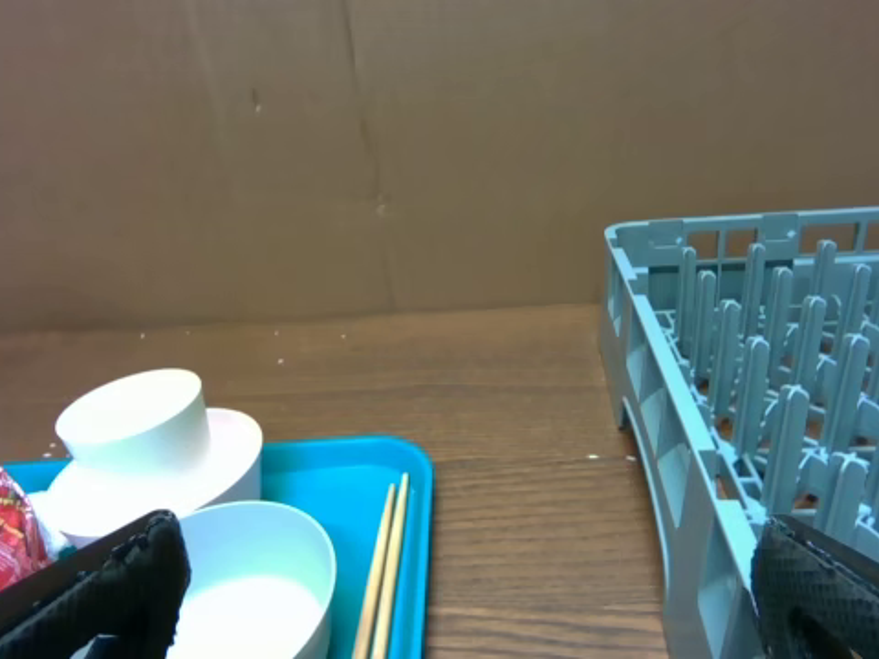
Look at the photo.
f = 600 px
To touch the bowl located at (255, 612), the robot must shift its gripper 10.9 cm to the left, 18.7 cm down and 14.1 cm forward.
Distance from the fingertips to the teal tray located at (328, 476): 32.8 cm.
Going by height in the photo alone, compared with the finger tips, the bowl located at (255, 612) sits lower.
